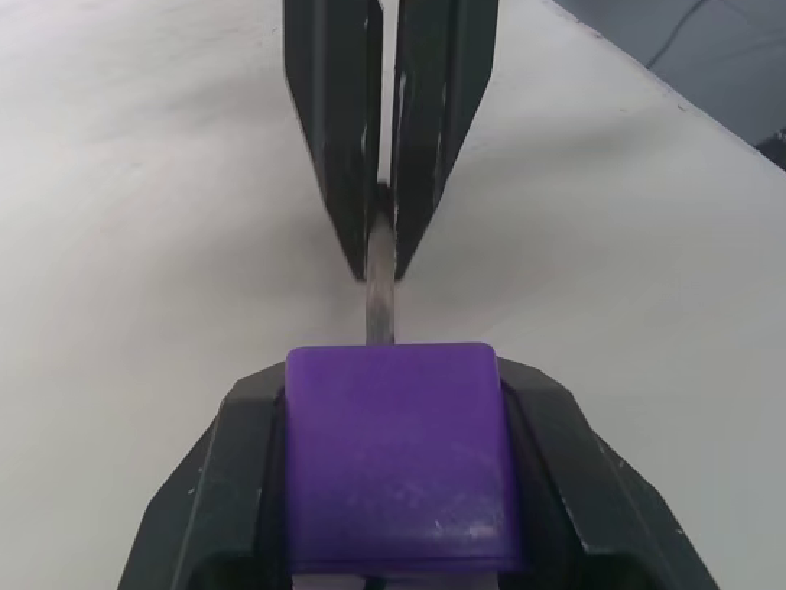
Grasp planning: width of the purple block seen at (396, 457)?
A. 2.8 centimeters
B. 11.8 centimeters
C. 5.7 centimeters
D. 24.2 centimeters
A
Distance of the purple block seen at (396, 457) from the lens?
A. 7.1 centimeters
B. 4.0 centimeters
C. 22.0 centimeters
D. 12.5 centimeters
A
